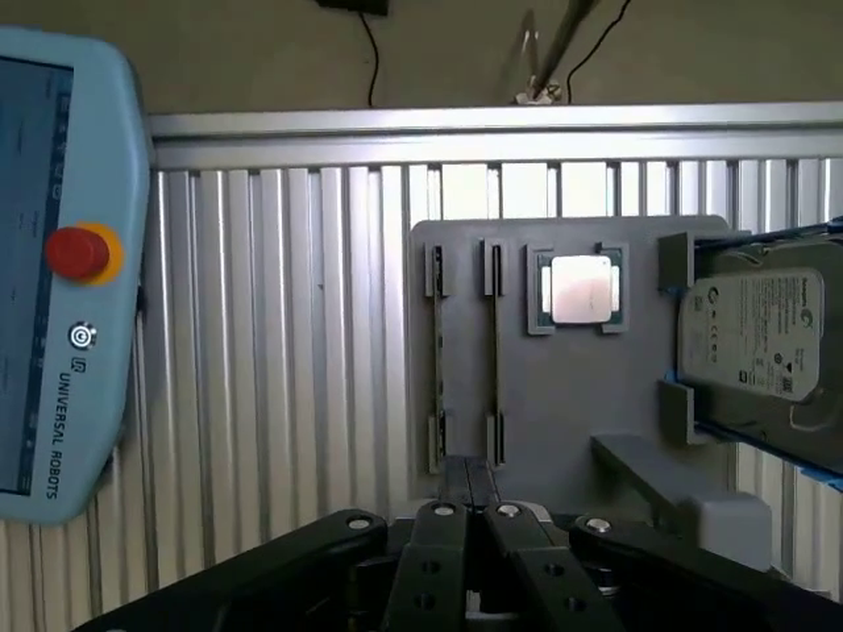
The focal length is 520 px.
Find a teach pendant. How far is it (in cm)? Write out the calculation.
Location: (81, 395)
Edges: (75, 37), (75, 514)
Apparent size = 514 - 37 = 477 px
Physical size ≈ 28.6 cm
Depth = focal length * physical size / apparent size = 520 * 28.6 / 477 = 31.2 cm
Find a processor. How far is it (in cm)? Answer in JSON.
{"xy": [578, 291], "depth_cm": 32.5}
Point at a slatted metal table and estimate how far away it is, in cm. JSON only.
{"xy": [291, 342], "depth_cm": 35.0}
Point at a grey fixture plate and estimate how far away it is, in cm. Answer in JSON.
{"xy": [568, 408], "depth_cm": 34.1}
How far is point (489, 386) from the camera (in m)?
0.34
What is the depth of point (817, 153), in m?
0.34
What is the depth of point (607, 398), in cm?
34.1
